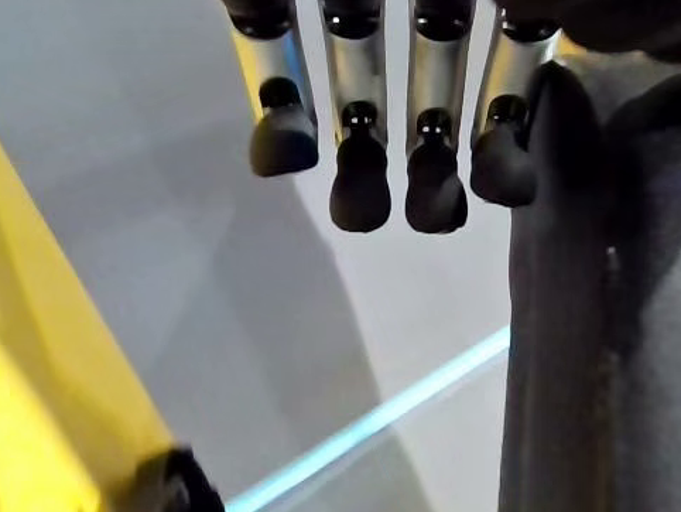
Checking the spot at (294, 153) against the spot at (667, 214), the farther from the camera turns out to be the spot at (294, 153).
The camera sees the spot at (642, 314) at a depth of 66mm.
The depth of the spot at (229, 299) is 669mm.
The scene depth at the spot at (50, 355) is 191mm.
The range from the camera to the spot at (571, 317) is 80mm.
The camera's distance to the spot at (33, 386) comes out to 175mm.
